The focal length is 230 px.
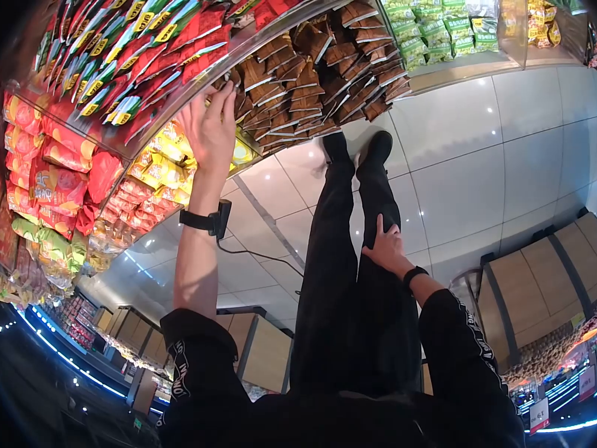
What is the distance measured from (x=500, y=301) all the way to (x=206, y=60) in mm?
1707

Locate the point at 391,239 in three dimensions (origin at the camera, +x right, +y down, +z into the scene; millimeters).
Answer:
(249, 41, 577)

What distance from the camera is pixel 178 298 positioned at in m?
0.301

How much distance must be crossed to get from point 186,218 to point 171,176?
17.0 centimetres

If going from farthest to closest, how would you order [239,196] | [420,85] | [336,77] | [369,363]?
[239,196], [369,363], [420,85], [336,77]

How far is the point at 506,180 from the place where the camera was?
0.907 m

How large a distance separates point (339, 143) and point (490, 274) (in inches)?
55.09

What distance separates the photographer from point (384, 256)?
0.550m

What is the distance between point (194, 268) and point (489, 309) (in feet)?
5.903

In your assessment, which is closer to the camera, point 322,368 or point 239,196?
point 322,368

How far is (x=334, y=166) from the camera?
100.0 centimetres

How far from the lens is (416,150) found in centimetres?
97.4

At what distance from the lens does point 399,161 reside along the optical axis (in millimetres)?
1035

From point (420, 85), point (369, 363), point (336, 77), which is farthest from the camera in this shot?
point (369, 363)

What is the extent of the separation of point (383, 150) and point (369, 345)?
33.59 inches

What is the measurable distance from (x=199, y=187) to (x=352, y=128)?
2.913 feet

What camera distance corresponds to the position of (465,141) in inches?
34.03

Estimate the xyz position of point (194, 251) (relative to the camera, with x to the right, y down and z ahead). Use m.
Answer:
(-0.157, 0.041, 0.317)

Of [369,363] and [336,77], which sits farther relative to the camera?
[369,363]

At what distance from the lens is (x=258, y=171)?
1.251 metres

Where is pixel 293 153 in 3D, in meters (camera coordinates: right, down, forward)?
(-0.070, -1.005, 3.138)

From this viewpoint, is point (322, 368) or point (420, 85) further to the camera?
point (322, 368)

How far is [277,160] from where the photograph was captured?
1.202 m
